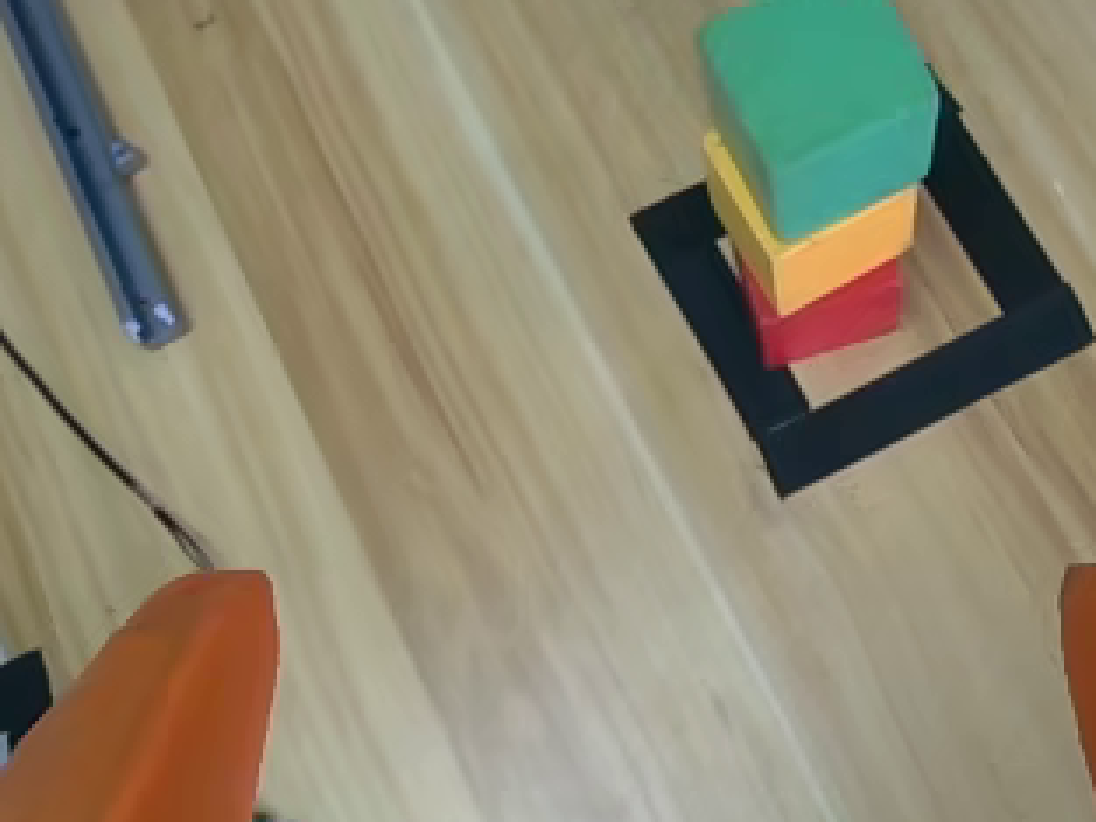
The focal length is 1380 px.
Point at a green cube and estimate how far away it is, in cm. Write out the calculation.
Pixel: (821, 89)
Edges: (728, 142), (917, 51)
Apparent span = √((917 - 728)² + (142 - 51)²) = 210 px
True span ≈ 4.5 cm
Distance = focal length × true span / apparent span = 1380 × 4.5 / 210 = 29.6 cm
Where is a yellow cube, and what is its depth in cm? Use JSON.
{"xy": [807, 267], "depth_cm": 34.5}
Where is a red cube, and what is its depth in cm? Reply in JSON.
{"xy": [863, 309], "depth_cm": 38.6}
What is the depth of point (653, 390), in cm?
41.5
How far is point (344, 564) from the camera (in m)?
0.42
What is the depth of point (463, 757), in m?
0.40
